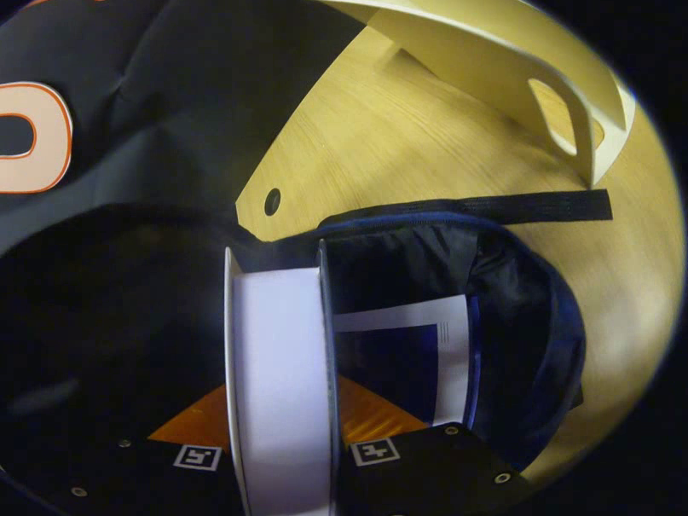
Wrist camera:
Prompt: Estimate the camera's range to the surface at (392, 102). (in millimeters) A rough figure will do.
Response: Approx. 286 mm

Prompt: State how much farther from the camera the surface at (263, 232) is than the surface at (460, 97). (in millimeters) A rough figure will do.
Response: Approx. 276 mm

Prompt: I want to know how far the surface at (263, 232) is from the surface at (460, 97). (in millimeters) A rough figure will do.
Response: Approx. 415 mm

Prompt: Which one is more in the foreground, the surface at (259, 198) or the surface at (153, 166)?
Response: The surface at (153, 166)

Prompt: Camera distance of the surface at (463, 176) (millimeters)? A rough figure will do.
Response: Approx. 223 mm

Prompt: distance from camera to the surface at (494, 196) (millimeters)? A rough figure will do.
Response: Approx. 199 mm

